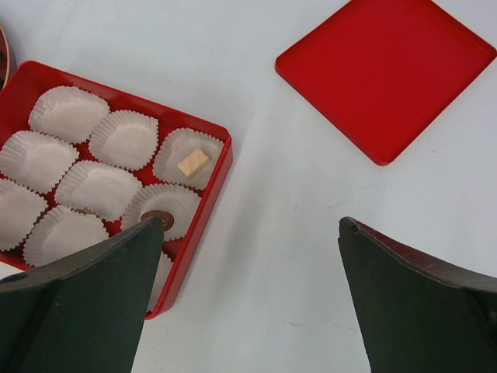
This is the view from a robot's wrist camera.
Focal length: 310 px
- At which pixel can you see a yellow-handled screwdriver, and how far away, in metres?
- No yellow-handled screwdriver in view, so I can't say.
- At which pixel can you see a red box, and how far away, in metres?
- 208,203, 0.319 metres
- What depth would a depth sensor at the camera report for the red square lid at 386,71? Use a full sentence.
- In this image, the depth of the red square lid at 386,71 is roughly 0.407 metres.
- how wide the tan cube is? Use a full sentence.
- The tan cube is approximately 0.022 metres in width.
